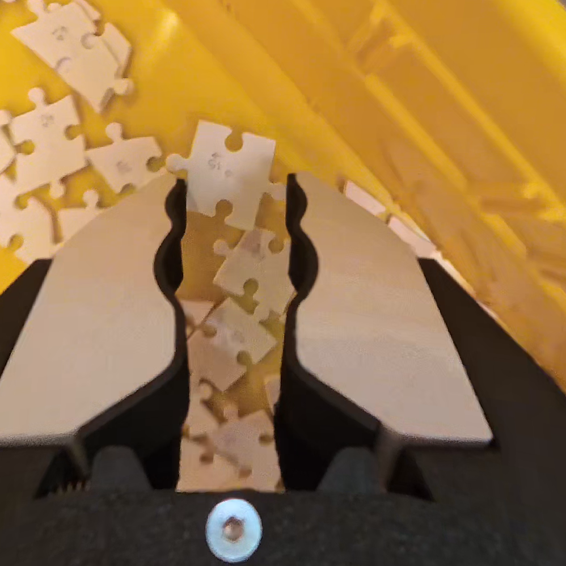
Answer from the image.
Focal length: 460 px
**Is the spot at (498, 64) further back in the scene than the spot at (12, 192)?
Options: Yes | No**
No

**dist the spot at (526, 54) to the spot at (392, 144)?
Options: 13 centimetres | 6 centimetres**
6 centimetres

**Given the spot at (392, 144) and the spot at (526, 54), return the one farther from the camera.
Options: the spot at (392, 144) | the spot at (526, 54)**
the spot at (392, 144)

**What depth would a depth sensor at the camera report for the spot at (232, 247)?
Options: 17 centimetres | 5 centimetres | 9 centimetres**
17 centimetres

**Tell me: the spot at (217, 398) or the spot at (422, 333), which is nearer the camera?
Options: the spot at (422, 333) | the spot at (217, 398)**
the spot at (422, 333)

